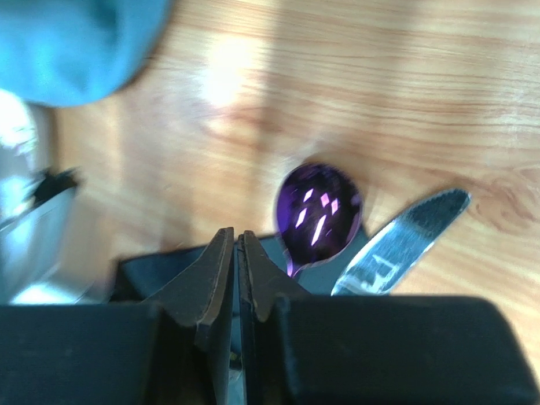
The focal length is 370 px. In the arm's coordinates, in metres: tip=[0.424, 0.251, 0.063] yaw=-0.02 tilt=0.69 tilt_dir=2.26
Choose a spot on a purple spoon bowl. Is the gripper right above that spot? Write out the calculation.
Purple spoon bowl: pixel (318, 213)
Spot straight below the gripper: (279, 199)
Gap right in the image: about 0.026 m
Gap up in the image: about 0.006 m (measured in the arm's xy plane; from this camera angle, the point appears below the landing spot)
Image right, in the arm's axes = (cos(yaw), sin(yaw)) = (cos(-0.02), sin(-0.02)) = (1.000, -0.020)
Image up, in the arm's axes = (-sin(yaw), cos(yaw)) = (0.020, 1.000)
Move = gap right * image right + gap up * image up = 0.026 * (1.000, -0.020) + 0.006 * (0.020, 1.000) = (0.026, 0.005) m
Goal = tip + move = (0.424, 0.251) + (0.026, 0.005) = (0.450, 0.256) m
Distance to move = sqrt(0.026^2 + 0.005^2) = 0.026 m
Lined up (within 0.02 m)? 0.026 >= 0.02, so no
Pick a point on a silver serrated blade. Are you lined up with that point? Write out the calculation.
Silver serrated blade: pixel (403, 242)
Spot straight below the gripper: (279, 199)
Gap right in the image: about 0.059 m
Gap up in the image: about -0.008 m
Image right, in the arm's axes = (cos(yaw), sin(yaw)) = (cos(-0.02), sin(-0.02)) = (1.000, -0.020)
Image up, in the arm's axes = (-sin(yaw), cos(yaw)) = (0.020, 1.000)
Move = gap right * image right + gap up * image up = 0.059 * (1.000, -0.020) + (-0.008) * (0.020, 1.000) = (0.059, -0.009) m
Goal = tip + move = (0.424, 0.251) + (0.059, -0.009) = (0.483, 0.242) m
Distance to move = sqrt(0.059^2 + (-0.009)^2) = 0.060 m
Lined up (within 0.02 m)? 0.060 >= 0.02, so no
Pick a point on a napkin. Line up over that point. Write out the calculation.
Napkin: pixel (75, 46)
Spot straight below the gripper: (279, 199)
Gap right in the image: about -0.102 m
Gap up in the image: about 0.074 m
Image right, in the arm's axes = (cos(yaw), sin(yaw)) = (cos(-0.02), sin(-0.02)) = (1.000, -0.020)
Image up, in the arm's axes = (-sin(yaw), cos(yaw)) = (0.020, 1.000)
Move = gap right * image right + gap up * image up = -0.102 * (1.000, -0.020) + 0.074 * (0.020, 1.000) = (-0.101, 0.076) m
Goal = tip + move = (0.424, 0.251) + (-0.101, 0.076) = (0.323, 0.327) m
Distance to move = sqrt((-0.101)^2 + 0.076^2) = 0.126 m
Lined up before moving (within 0.02 m)? 0.126 >= 0.02, so no
